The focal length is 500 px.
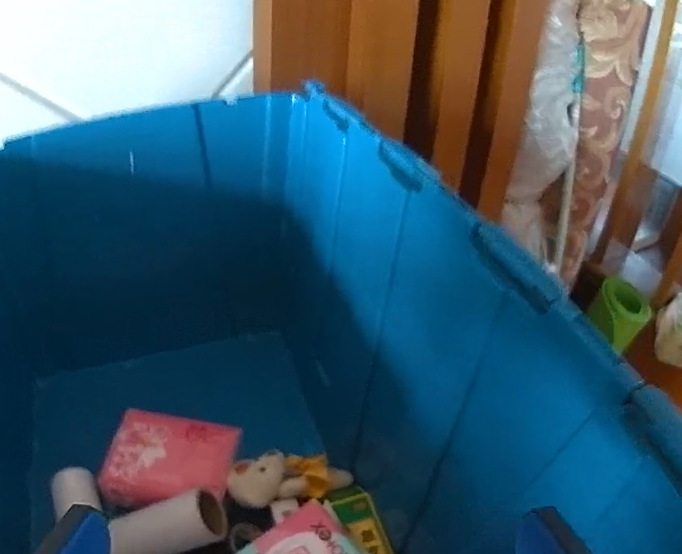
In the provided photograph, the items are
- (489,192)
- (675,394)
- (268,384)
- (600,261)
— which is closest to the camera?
(268,384)

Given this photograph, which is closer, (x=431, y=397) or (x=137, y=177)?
(x=431, y=397)

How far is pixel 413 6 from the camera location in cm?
61.6

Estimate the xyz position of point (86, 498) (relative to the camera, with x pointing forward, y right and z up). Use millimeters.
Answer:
(365, -225, -188)

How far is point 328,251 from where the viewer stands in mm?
432

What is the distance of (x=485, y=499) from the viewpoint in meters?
0.241

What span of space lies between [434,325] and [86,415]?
0.402 metres

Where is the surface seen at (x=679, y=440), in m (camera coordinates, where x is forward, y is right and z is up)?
(0.143, 0.124, -0.052)

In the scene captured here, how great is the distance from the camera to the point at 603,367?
6.78 inches

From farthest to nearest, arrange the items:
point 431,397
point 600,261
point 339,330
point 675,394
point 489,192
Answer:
point 600,261
point 675,394
point 489,192
point 339,330
point 431,397

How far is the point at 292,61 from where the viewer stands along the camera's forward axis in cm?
62.0

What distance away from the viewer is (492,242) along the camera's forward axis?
24.1cm

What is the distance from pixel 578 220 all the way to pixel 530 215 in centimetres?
15.1

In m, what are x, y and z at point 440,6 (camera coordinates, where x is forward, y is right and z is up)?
(0.663, 0.150, 0.411)

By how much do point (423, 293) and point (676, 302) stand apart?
1149 millimetres

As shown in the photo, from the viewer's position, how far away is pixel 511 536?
0.218 meters

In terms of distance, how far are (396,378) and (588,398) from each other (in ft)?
0.552

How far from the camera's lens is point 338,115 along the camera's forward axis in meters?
0.400

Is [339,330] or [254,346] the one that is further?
[254,346]

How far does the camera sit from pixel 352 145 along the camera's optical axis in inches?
14.73

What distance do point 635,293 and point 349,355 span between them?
101.3 centimetres

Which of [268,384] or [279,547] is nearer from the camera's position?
[279,547]

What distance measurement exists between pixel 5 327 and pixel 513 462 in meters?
0.506
